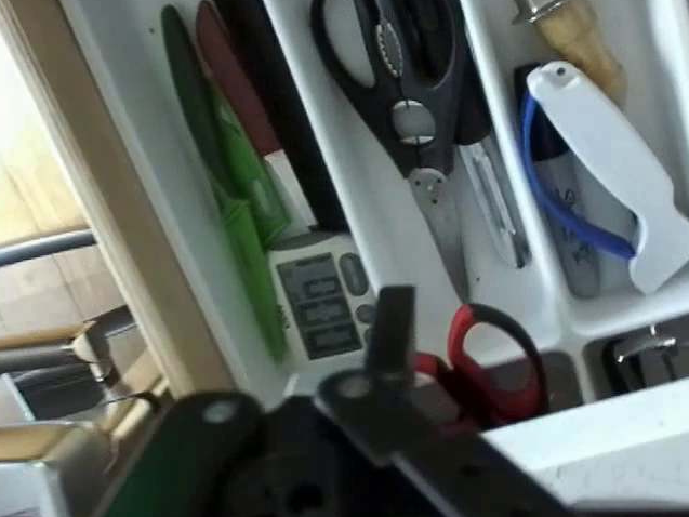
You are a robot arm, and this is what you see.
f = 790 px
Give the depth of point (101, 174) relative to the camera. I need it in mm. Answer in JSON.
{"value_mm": 409}

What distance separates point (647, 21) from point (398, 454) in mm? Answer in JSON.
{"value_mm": 356}

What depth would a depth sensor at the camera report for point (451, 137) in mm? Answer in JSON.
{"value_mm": 417}

